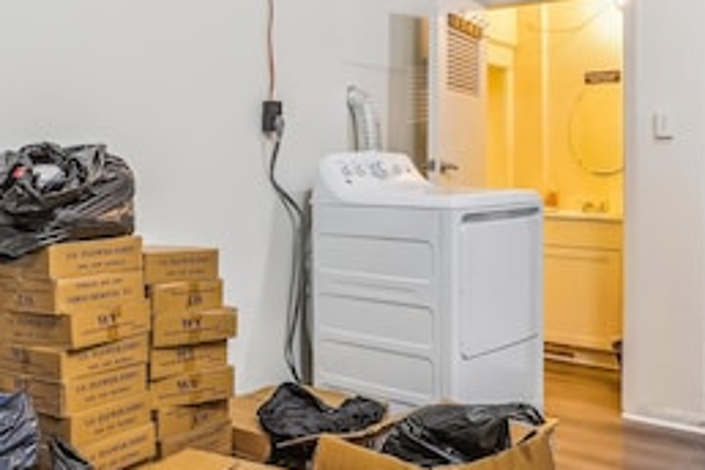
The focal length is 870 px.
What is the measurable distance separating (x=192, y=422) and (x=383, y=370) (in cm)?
76

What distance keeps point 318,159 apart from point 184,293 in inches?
46.2

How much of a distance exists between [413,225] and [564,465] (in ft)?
3.57

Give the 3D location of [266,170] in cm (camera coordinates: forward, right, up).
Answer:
(312, -32, 24)

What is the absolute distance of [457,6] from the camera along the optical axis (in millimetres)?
3744

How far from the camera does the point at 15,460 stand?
1.88 meters

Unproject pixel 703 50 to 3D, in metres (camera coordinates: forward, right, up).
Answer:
(3.72, 1.41, 0.77)

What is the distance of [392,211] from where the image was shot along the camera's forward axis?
2.93 m

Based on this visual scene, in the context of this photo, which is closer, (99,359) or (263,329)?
(99,359)

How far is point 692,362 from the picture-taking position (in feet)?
12.6

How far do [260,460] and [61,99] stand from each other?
46.6 inches

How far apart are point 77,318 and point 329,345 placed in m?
1.24

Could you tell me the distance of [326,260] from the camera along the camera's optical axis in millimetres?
3116

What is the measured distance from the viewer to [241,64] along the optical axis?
2.98 meters

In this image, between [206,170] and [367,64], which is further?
[367,64]

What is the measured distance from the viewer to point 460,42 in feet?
12.5

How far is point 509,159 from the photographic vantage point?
5.59 metres

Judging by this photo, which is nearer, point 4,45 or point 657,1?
point 4,45

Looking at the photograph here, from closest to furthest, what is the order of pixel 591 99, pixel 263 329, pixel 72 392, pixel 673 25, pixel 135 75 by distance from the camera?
pixel 72 392, pixel 135 75, pixel 263 329, pixel 673 25, pixel 591 99

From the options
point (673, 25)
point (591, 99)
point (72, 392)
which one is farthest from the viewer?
point (591, 99)

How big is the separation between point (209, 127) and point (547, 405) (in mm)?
2200

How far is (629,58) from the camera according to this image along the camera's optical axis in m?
3.89

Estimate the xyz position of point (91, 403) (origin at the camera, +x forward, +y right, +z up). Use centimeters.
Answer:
(208, -64, -41)
